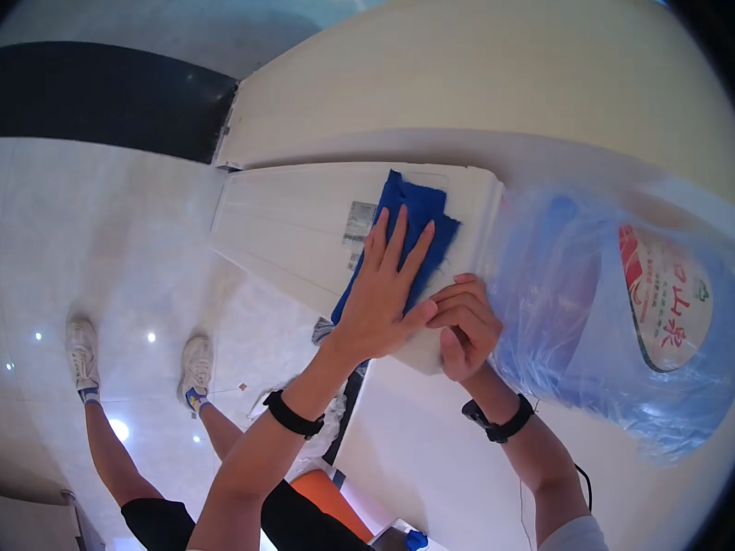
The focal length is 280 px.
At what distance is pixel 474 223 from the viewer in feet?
0.95

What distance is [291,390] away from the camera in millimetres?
303

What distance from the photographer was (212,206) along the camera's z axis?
74.2 centimetres

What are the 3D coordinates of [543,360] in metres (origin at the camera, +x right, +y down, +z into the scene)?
(0.181, 0.083, 0.237)

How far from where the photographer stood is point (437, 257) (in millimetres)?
300

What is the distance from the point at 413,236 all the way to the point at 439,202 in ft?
0.16

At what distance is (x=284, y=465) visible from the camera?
10.76 inches

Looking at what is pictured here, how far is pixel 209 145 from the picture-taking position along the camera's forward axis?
660 millimetres

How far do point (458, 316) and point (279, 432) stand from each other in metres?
0.23

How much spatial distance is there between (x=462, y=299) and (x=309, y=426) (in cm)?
22.2

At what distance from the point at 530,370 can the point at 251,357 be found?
3.278ft

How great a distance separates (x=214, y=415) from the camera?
2.222 feet

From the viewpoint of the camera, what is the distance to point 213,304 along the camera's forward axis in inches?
32.66

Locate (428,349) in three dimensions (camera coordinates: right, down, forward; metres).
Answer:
(0.068, 0.080, 0.296)

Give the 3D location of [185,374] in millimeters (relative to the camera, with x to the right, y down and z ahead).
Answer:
(-597, 325, 748)

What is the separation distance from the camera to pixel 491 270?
28.9 cm

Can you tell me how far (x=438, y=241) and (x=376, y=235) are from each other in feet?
0.25
